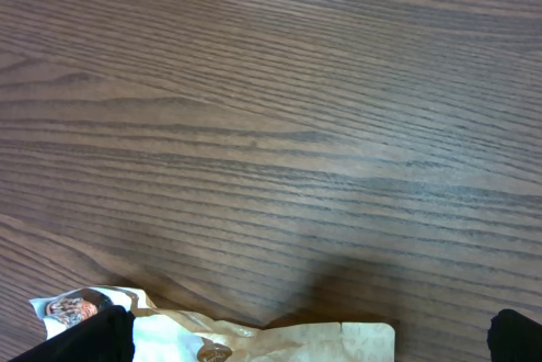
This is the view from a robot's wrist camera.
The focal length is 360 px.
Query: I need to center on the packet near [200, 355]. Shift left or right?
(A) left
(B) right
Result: (A)
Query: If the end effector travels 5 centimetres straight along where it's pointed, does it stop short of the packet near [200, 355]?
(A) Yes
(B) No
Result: (A)
